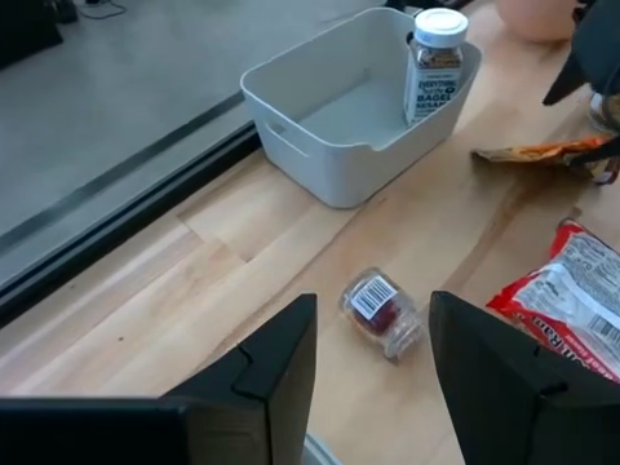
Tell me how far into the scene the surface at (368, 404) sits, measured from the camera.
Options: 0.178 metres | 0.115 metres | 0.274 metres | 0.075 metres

0.274 metres

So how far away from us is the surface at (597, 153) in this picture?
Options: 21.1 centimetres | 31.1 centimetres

31.1 centimetres

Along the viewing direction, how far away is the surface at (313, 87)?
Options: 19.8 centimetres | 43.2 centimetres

43.2 centimetres

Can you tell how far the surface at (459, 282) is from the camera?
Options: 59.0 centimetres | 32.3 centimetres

32.3 centimetres

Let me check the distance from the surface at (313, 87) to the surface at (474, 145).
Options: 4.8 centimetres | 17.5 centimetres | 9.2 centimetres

17.5 centimetres

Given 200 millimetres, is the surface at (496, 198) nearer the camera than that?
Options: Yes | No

No

